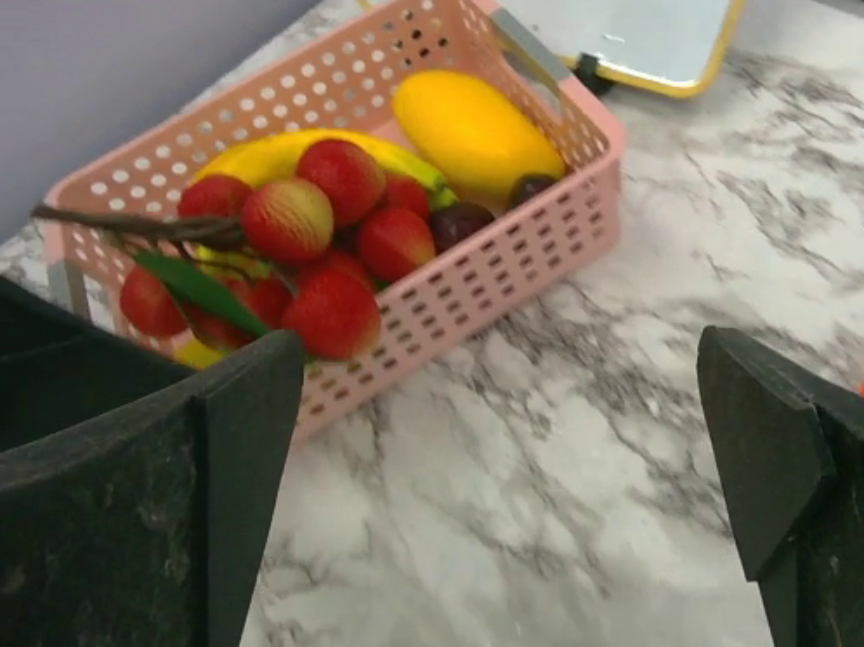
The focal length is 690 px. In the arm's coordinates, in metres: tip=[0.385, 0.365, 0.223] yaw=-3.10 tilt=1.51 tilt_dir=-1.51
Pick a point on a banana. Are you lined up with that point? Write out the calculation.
Banana: pixel (268, 158)
Going straight down, the gripper lands at: (602, 553)
Offset right in the image ~ -0.172 m
Offset up in the image ~ 0.209 m
Image right, in the arm's axes = (cos(yaw), sin(yaw)) = (cos(-3.10), sin(-3.10)) = (-0.999, -0.042)
Image up, in the arm's axes = (-sin(yaw), cos(yaw)) = (0.042, -0.999)
Move = offset right * image right + offset up * image up = -0.172 * (-0.999, -0.042) + 0.209 * (0.042, -0.999) = (0.181, -0.202) m
Target = tip + move = (0.385, 0.365) + (0.181, -0.202) = (0.566, 0.163) m
Length of the move = sqrt(0.181**2 + (-0.202)**2) = 0.271 m
Lined up (within 0.02 m)? 0.271 >= 0.02, so no
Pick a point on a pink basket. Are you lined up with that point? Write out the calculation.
Pink basket: pixel (340, 80)
Going straight down, the gripper lands at: (602, 553)
Offset right in the image ~ -0.147 m
Offset up in the image ~ 0.291 m
Image right, in the arm's axes = (cos(yaw), sin(yaw)) = (cos(-3.10), sin(-3.10)) = (-0.999, -0.042)
Image up, in the arm's axes = (-sin(yaw), cos(yaw)) = (0.042, -0.999)
Move = offset right * image right + offset up * image up = -0.147 * (-0.999, -0.042) + 0.291 * (0.042, -0.999) = (0.159, -0.285) m
Target = tip + move = (0.385, 0.365) + (0.159, -0.285) = (0.544, 0.080) m
Length of the move = sqrt(0.159**2 + (-0.285)**2) = 0.326 m
Lined up (within 0.02 m)? 0.326 >= 0.02, so no
